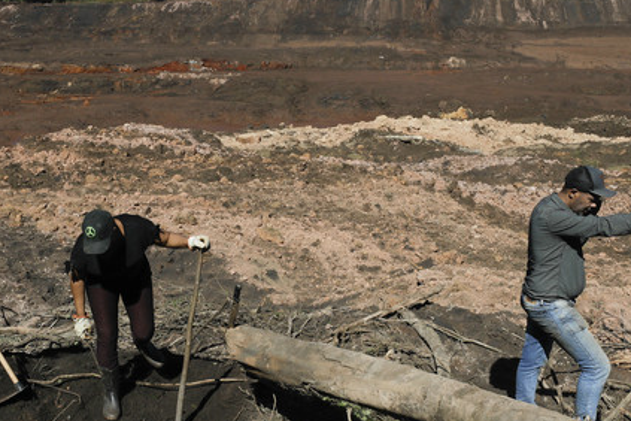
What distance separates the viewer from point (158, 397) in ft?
16.4

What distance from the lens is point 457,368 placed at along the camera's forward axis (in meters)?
5.15

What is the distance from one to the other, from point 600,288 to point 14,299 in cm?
553

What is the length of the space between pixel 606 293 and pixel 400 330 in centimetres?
227

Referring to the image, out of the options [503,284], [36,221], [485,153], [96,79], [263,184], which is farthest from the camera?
[96,79]

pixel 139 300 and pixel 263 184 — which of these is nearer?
pixel 139 300

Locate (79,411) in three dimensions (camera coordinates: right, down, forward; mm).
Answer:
(-1641, 1397, 4841)

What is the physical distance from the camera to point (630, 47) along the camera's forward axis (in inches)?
952

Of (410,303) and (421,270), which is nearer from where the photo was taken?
(410,303)

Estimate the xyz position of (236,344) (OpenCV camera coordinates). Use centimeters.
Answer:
(-52, 87, 459)

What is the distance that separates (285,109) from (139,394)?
13629mm

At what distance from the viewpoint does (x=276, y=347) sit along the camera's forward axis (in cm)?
445

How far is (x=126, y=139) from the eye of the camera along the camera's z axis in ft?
40.4

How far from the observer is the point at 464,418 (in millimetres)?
3642

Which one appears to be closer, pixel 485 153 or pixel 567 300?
pixel 567 300

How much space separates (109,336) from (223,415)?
39.9 inches

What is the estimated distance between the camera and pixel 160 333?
559 centimetres

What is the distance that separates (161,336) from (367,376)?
2163 millimetres

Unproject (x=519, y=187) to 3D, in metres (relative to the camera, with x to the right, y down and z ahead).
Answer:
(2.95, -0.33, 10.25)

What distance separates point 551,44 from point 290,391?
22.6 meters

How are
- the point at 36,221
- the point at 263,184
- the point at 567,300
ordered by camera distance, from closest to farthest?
the point at 567,300
the point at 36,221
the point at 263,184

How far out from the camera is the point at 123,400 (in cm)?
491

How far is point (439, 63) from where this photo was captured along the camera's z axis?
75.5 feet
